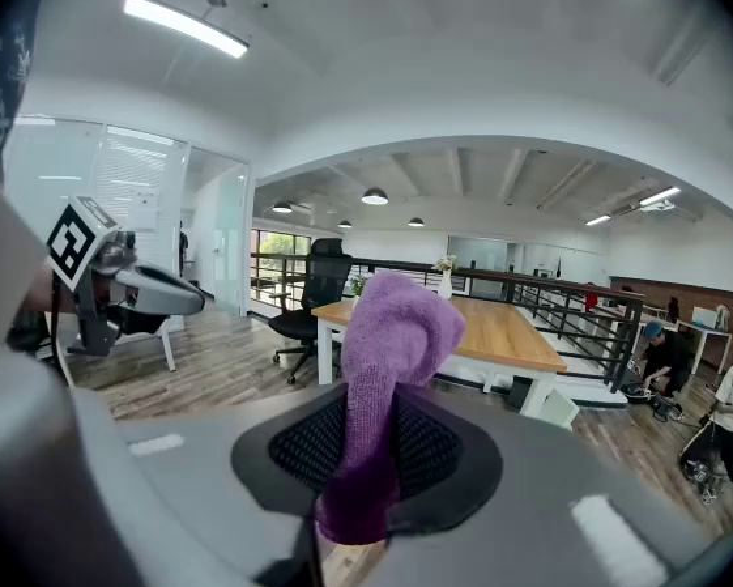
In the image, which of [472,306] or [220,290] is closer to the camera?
[472,306]

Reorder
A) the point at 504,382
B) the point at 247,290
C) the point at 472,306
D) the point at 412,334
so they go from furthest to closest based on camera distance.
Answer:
the point at 247,290 > the point at 504,382 > the point at 472,306 > the point at 412,334

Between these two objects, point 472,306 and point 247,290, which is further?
point 247,290

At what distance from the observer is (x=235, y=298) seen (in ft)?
9.424

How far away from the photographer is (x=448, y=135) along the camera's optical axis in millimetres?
1358

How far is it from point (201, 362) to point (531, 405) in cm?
235.6

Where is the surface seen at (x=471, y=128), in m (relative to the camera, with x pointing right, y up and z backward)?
(0.896, 1.416, -1.259)

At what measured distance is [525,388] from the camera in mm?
1142

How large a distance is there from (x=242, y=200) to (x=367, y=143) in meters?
2.086

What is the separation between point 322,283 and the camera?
6.015 ft

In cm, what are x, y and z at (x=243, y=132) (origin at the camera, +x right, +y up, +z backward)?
(-189.4, 243.0, -219.8)

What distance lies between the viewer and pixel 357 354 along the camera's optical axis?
4.02 inches

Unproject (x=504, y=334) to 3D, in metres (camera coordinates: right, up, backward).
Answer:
(0.580, -0.174, -0.718)

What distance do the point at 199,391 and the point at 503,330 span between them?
6.507ft

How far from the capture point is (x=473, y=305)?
3.976 feet

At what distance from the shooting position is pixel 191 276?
162.73 inches

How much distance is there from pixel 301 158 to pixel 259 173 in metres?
0.983

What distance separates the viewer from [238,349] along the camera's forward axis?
6.036 feet

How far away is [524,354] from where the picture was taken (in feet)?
1.739

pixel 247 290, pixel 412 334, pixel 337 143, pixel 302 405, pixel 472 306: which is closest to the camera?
pixel 302 405

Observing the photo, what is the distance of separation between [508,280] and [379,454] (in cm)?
170.6

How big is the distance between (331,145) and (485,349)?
2.493 meters

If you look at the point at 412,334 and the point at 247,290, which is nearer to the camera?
the point at 412,334
